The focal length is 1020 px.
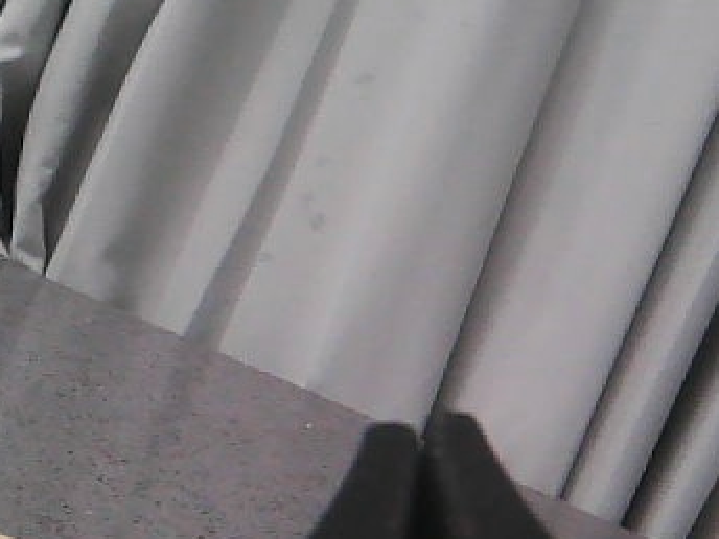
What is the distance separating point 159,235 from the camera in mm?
762

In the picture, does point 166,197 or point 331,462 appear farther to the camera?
point 166,197

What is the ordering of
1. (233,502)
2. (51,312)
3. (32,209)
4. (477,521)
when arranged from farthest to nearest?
(32,209)
(51,312)
(233,502)
(477,521)

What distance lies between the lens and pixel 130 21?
0.715 m

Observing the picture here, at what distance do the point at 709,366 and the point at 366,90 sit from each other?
0.324m

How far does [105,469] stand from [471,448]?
0.454 m

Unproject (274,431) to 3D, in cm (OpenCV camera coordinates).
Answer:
(-5.3, 10.1, 65.6)

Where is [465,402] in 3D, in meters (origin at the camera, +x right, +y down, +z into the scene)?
(0.078, 0.098, 0.758)

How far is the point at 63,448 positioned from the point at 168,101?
280 millimetres

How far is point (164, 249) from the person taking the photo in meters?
0.767

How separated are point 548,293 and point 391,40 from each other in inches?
8.55

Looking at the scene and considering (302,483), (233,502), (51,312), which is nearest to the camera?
(233,502)

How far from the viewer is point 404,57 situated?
73.5 centimetres

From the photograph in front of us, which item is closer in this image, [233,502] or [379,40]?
[233,502]

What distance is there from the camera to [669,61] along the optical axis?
693mm

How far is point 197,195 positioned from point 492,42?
24.3 cm

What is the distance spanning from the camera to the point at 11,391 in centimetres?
56.9

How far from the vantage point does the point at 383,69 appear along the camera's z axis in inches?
29.29

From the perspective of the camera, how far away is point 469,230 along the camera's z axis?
0.722m

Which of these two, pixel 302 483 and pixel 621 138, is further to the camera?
pixel 621 138

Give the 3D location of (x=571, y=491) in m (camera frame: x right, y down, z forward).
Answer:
(0.156, 0.163, 0.754)

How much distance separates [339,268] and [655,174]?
0.773ft

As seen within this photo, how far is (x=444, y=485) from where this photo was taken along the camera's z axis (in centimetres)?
9.7
